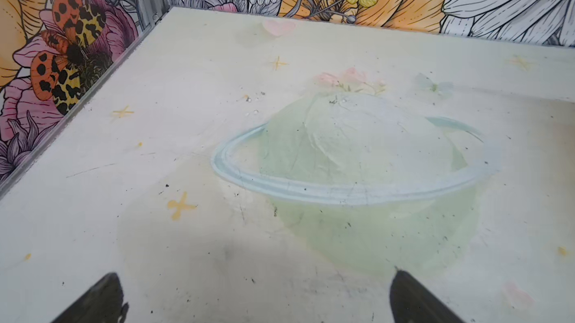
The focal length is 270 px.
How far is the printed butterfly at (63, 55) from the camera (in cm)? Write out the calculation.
Actual span ≈ 14.7 cm
Opposite edges: (35, 94), (100, 8)
Span in pixels = √((100 - 35)² + (94 - 8)²) = 108 px
Depth = focal length · actual span / span in pixels = 270 · 14.7 / 108 = 36.8 cm
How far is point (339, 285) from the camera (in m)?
0.189
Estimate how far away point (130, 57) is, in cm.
37.0
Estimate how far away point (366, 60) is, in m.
0.370
